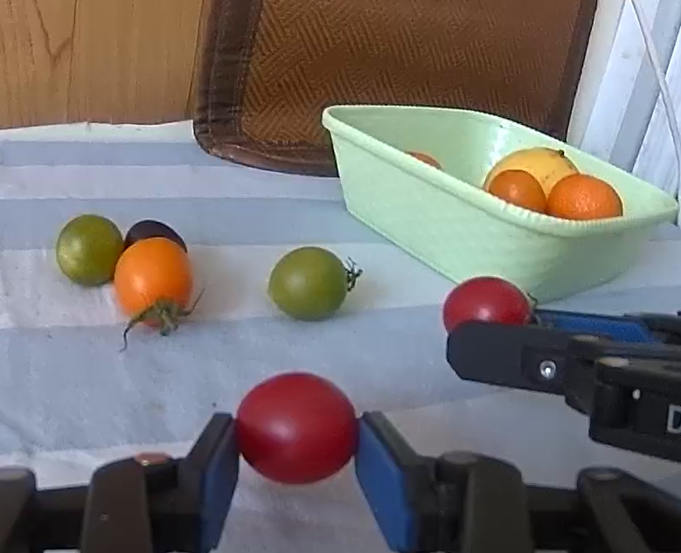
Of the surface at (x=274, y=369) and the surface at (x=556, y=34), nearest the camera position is the surface at (x=274, y=369).
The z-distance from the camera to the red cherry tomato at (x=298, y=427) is 14.7cm.
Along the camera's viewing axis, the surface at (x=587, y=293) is 34.4cm out.
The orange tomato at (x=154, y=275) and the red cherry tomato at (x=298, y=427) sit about 10.3cm from each other.
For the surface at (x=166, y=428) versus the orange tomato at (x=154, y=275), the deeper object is the orange tomato at (x=154, y=275).
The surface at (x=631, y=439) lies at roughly 13.6cm from the camera.
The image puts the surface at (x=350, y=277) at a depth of 26.4cm.
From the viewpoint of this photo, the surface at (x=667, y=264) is 41.7cm away.
